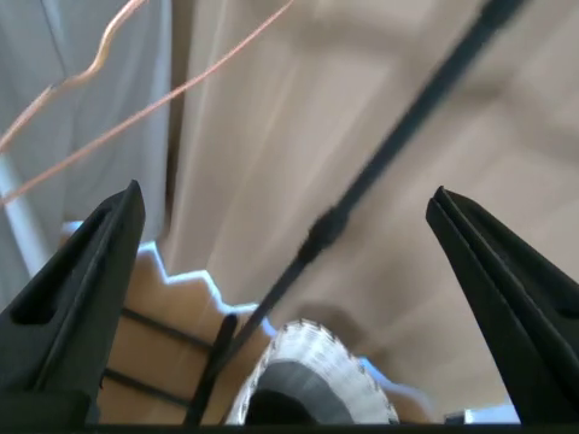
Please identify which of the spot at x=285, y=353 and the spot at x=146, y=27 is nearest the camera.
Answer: The spot at x=146, y=27, by the look of it.
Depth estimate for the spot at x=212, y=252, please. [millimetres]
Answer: Maybe 1069 millimetres.
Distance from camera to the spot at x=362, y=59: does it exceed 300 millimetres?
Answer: yes
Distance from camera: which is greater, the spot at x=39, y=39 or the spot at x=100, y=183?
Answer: It's the spot at x=100, y=183.
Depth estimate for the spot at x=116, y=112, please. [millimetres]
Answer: Maybe 675 millimetres.
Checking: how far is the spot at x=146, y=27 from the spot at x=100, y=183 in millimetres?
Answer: They're about 349 millimetres apart.
